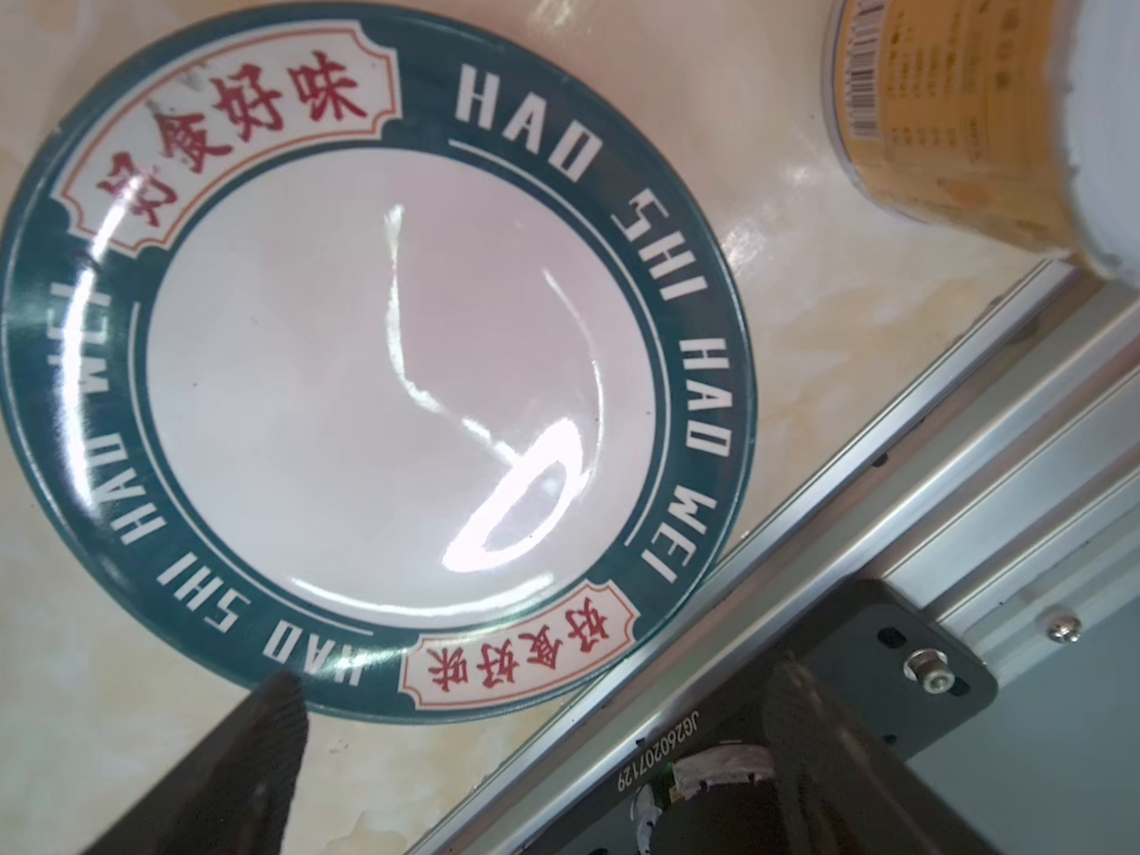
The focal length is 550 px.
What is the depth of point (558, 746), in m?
0.213
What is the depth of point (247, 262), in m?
0.130
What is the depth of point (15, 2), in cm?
11.5
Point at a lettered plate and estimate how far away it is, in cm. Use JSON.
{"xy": [374, 357], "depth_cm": 14.0}
